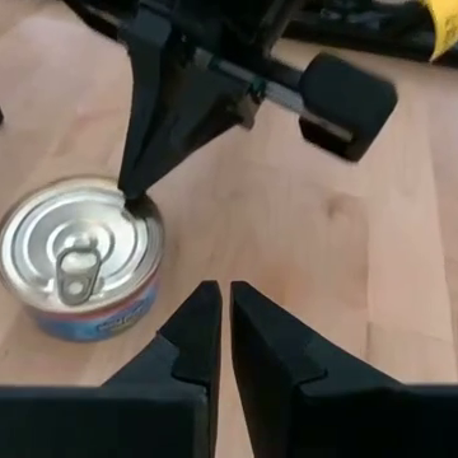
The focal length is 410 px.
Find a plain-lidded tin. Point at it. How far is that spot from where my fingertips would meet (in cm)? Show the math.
Where the fingertips would meet: pixel (219, 304), depth ≈ 11.0 cm
Plain-lidded tin: pixel (78, 248), depth ≈ 20.6 cm
Ahead = object depth - fingertip depth = 20.6 - 11.0 = 9.6 cm
Right of the fingertips ≈ -6.2 cm
Down from the fingertips ≈ -1.1 cm
Straight-line distance = √(ahead² + right² + down²) = √(9.6² + (-6.2)² + (-1.1)²) = 11.5 cm
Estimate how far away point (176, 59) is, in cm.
20.2
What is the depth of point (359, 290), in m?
0.24
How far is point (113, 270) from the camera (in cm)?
20.0
